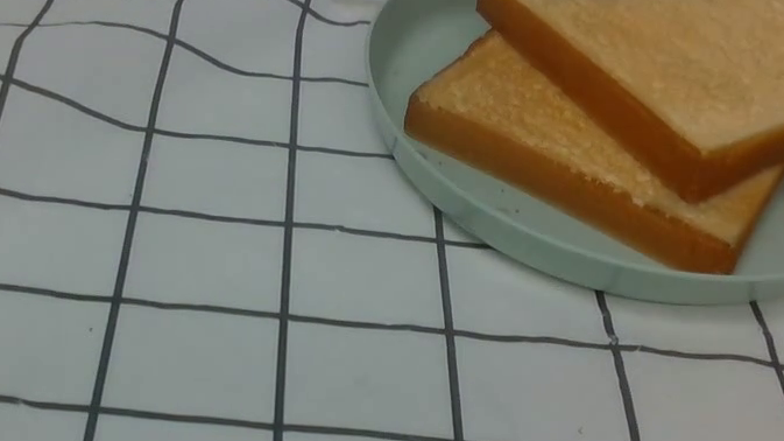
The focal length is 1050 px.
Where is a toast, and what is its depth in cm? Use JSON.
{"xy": [492, 113], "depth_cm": 34.5}
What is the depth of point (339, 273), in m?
0.315
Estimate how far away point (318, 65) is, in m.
0.385
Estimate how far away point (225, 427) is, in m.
0.274
